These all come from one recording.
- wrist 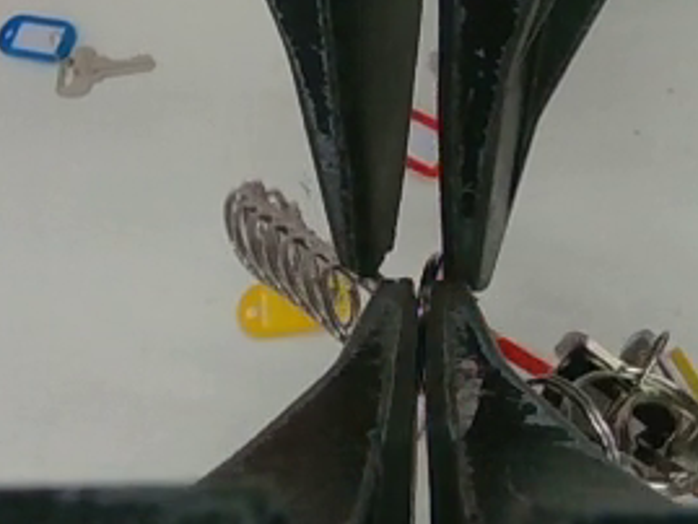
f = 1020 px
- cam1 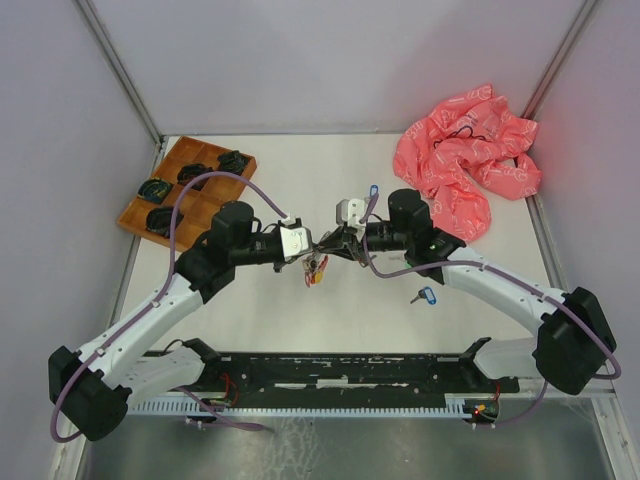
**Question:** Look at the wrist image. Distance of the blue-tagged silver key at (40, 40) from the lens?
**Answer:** approximately 49.9 centimeters

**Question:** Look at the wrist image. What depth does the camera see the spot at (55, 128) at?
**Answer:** approximately 48.4 centimeters

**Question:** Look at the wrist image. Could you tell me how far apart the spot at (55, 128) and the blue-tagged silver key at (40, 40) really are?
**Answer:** approximately 5.0 centimeters

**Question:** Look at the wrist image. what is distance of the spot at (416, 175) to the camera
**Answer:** approximately 40.5 centimeters

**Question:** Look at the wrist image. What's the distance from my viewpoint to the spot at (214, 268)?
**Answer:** approximately 43.1 centimeters

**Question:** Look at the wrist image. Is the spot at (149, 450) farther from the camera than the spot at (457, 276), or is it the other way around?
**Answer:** the spot at (149, 450)

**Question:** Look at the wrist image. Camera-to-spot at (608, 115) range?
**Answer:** approximately 37.9 centimeters

